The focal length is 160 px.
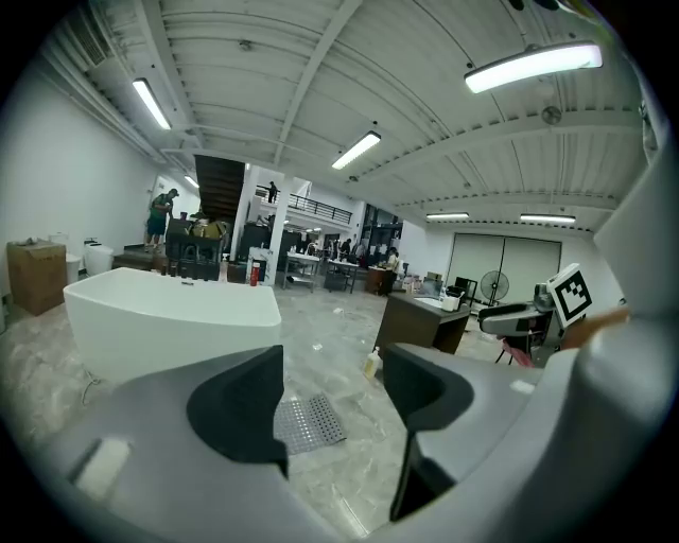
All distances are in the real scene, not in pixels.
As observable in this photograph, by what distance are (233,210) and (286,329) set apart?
4.292 metres

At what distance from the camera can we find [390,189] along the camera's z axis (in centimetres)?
386.7

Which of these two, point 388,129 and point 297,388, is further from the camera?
point 388,129

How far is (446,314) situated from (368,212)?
18.707ft

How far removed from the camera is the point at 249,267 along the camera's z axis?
286.8cm

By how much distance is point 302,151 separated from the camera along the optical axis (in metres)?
2.419

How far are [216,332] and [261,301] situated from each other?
16.65 inches

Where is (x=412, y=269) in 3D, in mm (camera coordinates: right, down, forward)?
(3164, 91, 6124)

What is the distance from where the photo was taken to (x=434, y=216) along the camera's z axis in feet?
13.413

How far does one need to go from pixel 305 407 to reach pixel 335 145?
3525 mm

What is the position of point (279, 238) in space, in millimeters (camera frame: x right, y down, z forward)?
(-1221, -661, 3430)

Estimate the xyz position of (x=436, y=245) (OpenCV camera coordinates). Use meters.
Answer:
(3.837, -0.834, 5.383)

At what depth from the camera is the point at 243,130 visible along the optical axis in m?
2.111

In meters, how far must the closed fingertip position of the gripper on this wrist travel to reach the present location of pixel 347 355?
1.651

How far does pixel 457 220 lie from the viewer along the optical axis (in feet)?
15.100

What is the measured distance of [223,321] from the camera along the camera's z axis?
0.674 metres

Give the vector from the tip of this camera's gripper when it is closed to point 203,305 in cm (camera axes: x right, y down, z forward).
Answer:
(-77.3, 17.1, 65.8)

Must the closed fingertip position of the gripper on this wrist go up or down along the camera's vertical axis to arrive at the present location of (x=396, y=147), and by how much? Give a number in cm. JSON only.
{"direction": "up", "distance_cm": 203.1}

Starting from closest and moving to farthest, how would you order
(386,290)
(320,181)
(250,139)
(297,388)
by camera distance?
(297,388) < (250,139) < (320,181) < (386,290)

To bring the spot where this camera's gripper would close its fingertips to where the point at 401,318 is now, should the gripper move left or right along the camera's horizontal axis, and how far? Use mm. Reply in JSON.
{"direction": "right", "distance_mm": 503}

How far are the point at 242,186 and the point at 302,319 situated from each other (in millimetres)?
3894

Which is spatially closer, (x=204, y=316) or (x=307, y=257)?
(x=204, y=316)

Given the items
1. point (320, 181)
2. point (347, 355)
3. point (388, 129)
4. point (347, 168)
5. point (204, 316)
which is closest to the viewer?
point (204, 316)

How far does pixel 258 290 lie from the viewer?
1275 mm

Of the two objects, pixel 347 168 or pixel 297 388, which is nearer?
pixel 297 388

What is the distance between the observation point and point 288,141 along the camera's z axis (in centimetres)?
248.3

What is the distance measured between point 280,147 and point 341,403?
3.681m
